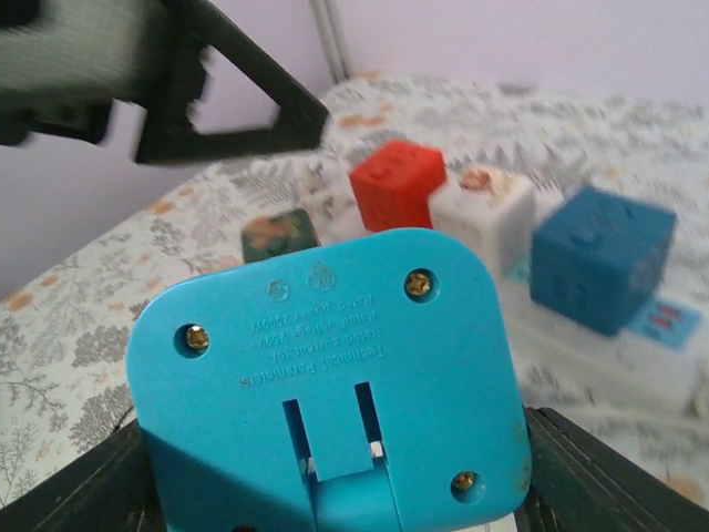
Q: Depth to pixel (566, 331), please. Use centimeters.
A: It's 30.3 cm away.
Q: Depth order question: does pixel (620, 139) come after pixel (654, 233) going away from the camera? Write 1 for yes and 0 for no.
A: 1
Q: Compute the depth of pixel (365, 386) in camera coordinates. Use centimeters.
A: Pixel (365, 386) sits about 8.1 cm away.
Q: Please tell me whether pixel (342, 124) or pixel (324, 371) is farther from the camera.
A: My answer is pixel (342, 124).
